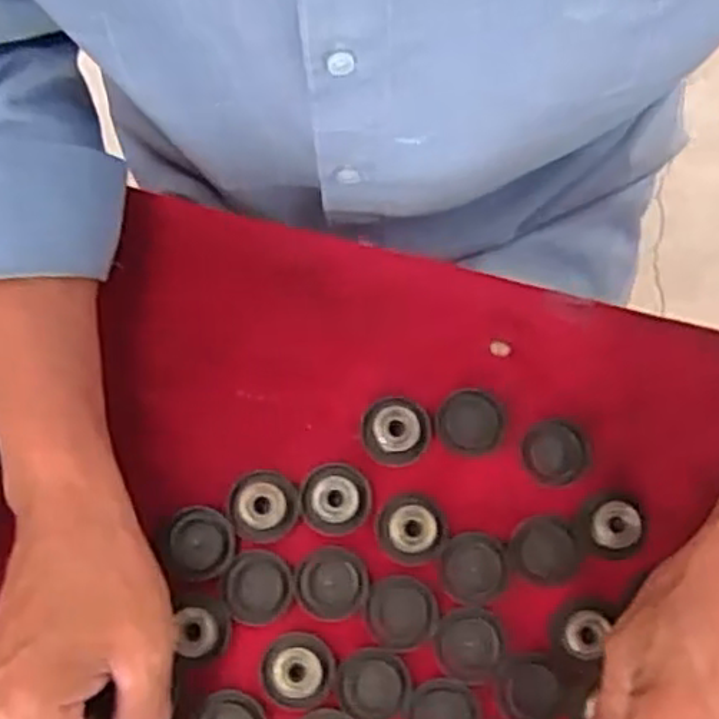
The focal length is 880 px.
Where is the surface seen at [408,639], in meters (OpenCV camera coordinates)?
(0.022, 0.127, 0.393)

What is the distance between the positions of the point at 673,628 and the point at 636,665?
0.022 metres

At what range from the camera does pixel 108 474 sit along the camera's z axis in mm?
363

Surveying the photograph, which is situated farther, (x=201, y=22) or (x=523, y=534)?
(x=523, y=534)

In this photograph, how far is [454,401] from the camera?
421mm

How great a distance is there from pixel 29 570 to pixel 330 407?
15.4cm

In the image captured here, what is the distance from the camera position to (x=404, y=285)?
0.435 metres

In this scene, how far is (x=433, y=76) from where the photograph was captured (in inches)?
13.66

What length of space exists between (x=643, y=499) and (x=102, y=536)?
24.9cm

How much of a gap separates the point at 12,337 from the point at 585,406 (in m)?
0.267

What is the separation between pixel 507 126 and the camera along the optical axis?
0.359m

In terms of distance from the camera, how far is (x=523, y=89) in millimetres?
337

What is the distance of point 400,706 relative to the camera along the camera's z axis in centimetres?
38.4

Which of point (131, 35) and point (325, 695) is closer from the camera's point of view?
point (131, 35)

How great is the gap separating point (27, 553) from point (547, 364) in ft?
0.834

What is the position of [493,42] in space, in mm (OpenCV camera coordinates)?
(48, -115, 322)

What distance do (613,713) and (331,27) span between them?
0.297 meters

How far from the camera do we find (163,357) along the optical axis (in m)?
0.417

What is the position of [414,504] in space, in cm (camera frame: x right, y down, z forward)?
(2.6, 6.8, 40.6)

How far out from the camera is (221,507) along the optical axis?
1.323 feet

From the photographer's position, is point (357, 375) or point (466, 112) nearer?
point (466, 112)
